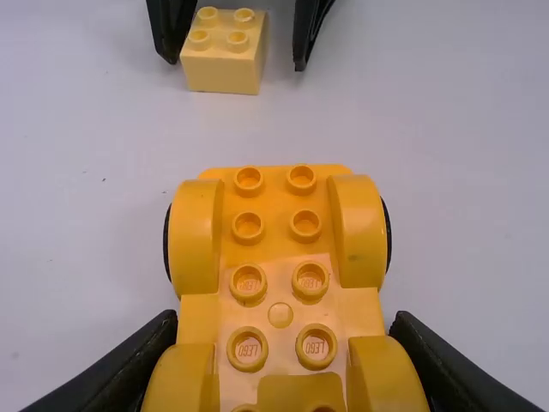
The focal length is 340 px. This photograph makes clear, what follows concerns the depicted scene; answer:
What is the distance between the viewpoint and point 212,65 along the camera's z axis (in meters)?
0.143

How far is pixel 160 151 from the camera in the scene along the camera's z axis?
5.49 inches

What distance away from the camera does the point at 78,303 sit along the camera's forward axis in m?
0.109

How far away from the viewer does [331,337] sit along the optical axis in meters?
0.079

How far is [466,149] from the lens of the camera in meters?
0.139

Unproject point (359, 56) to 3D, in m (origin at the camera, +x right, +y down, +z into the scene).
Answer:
(0.039, -0.077, 0.169)

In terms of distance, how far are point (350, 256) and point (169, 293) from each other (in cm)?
6.2

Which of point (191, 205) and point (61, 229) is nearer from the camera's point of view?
point (191, 205)

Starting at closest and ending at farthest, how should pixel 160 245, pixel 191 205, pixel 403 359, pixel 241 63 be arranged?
pixel 403 359
pixel 191 205
pixel 160 245
pixel 241 63

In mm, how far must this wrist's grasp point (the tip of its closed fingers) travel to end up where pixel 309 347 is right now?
15

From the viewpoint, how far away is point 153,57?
17.0cm

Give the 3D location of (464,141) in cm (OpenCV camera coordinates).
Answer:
(7.7, -2.9, 14.1)

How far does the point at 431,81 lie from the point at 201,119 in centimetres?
11.0

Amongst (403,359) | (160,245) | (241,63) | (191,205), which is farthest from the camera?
(241,63)

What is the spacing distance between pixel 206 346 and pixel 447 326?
0.244ft

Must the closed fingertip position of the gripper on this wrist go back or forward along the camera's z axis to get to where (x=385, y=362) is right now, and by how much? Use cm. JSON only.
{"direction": "back", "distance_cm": 2.6}

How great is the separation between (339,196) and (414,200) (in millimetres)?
51

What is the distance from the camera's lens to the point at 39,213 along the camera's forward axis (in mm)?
125

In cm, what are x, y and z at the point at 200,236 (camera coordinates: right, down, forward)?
(-2.1, 0.7, 8.5)

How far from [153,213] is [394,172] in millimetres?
94

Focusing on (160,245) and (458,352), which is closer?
(458,352)

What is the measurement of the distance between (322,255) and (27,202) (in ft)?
0.381

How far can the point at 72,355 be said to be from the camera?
0.101 meters

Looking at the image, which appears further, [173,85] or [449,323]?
[173,85]

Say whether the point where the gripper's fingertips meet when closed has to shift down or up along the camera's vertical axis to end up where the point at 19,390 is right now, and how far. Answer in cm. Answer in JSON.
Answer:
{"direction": "down", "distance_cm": 1.8}

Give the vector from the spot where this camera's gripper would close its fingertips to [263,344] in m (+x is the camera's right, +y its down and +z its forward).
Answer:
(-0.005, -0.002, -0.015)

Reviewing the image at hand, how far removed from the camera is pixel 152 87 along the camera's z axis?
0.520 ft
